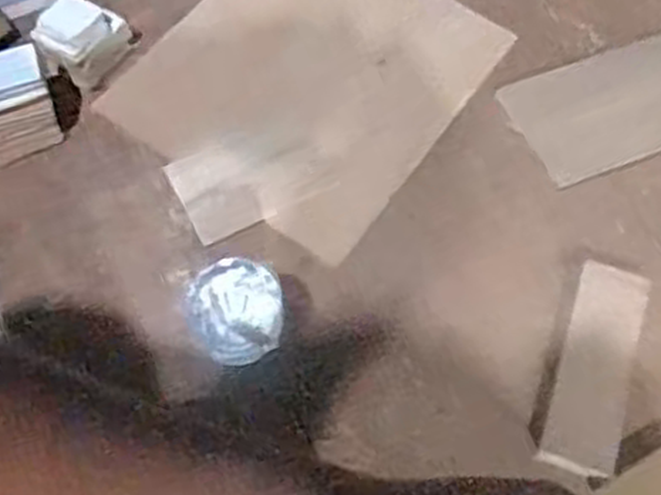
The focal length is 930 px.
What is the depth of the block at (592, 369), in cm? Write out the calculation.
Edge pixels: (620, 267), (572, 475)
Physical size ≈ 15.9 cm
Size in pixels = √((620 - 572)² + (475 - 267)²) = 213 px
Depth = focal length × physical size / size in pixels = 930 × 15.9 / 213 = 69.4 cm
